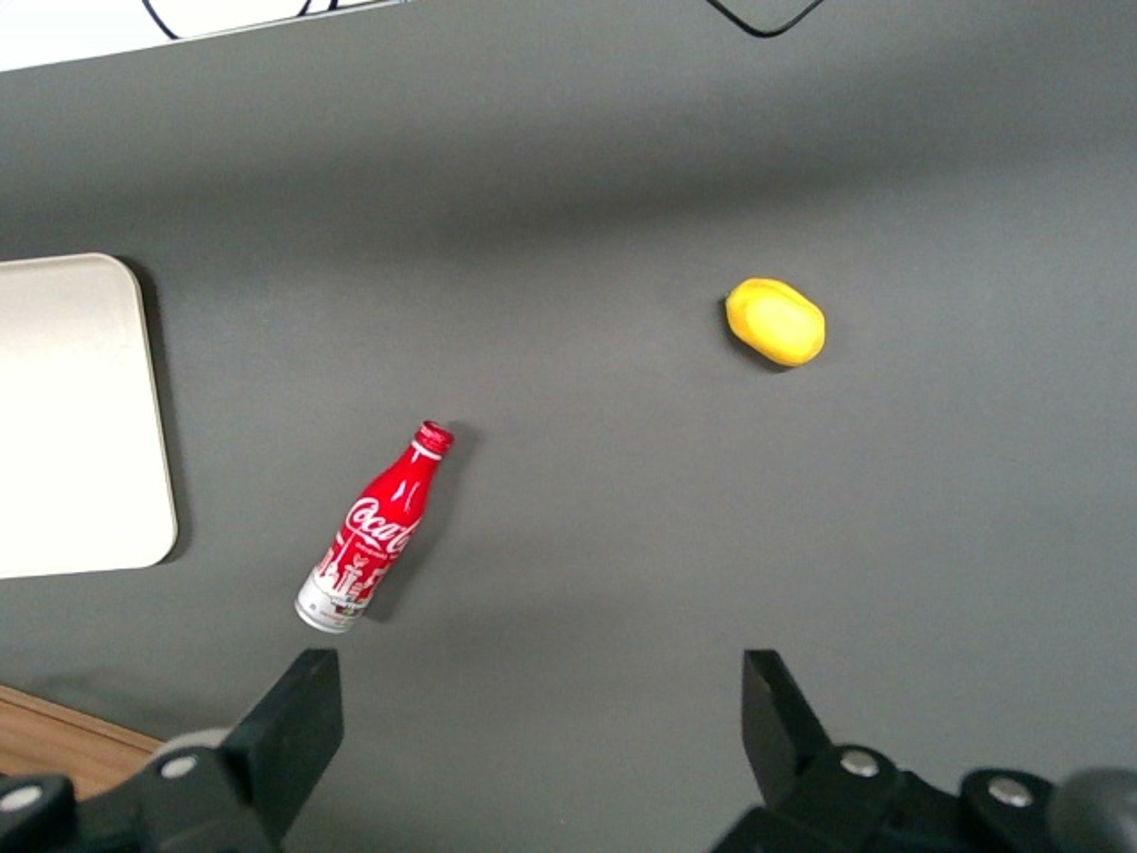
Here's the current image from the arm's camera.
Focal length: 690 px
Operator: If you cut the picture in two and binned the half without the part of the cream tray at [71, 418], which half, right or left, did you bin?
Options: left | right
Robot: right
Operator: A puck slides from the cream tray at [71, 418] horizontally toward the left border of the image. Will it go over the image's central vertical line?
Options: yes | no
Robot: no
